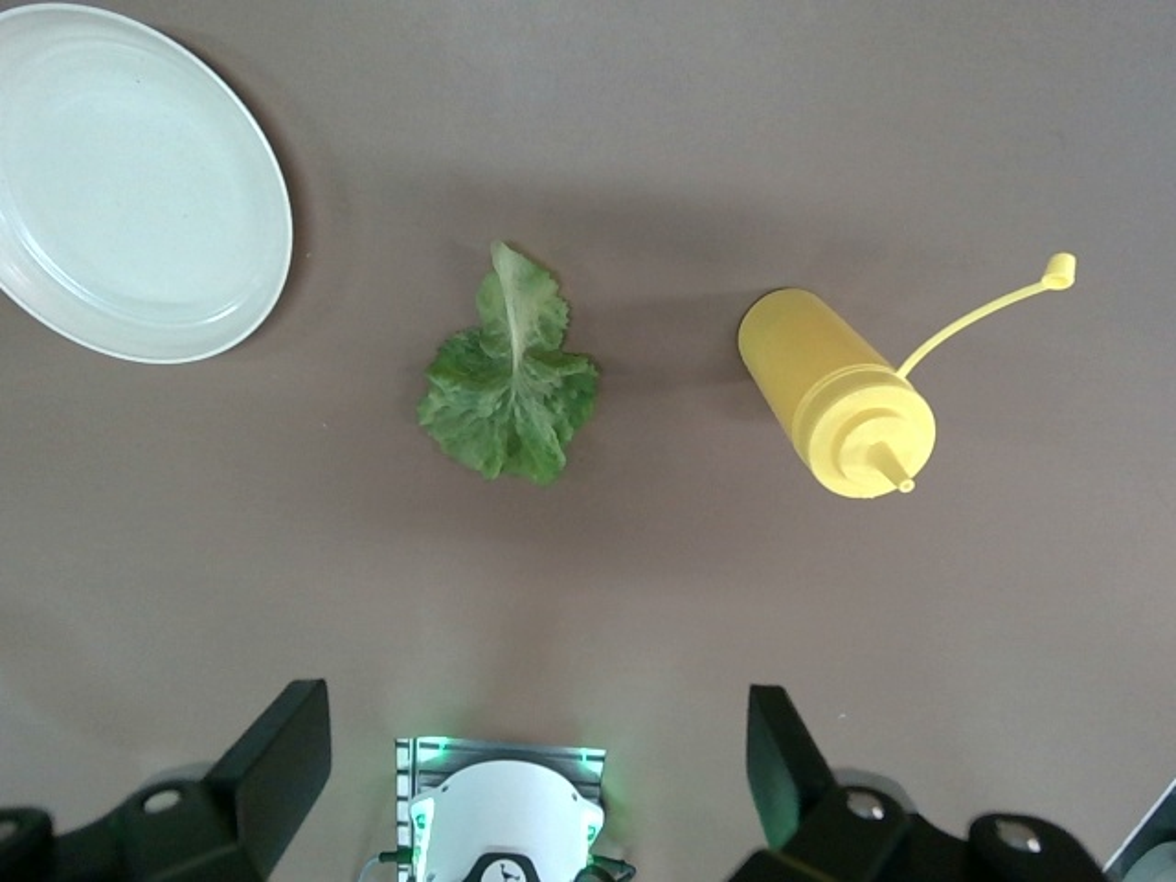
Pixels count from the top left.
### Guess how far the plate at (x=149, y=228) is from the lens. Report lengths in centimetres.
44.0 cm

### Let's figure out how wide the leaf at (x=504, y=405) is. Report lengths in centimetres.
10.9 cm

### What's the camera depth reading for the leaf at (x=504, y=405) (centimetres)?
48.8 cm

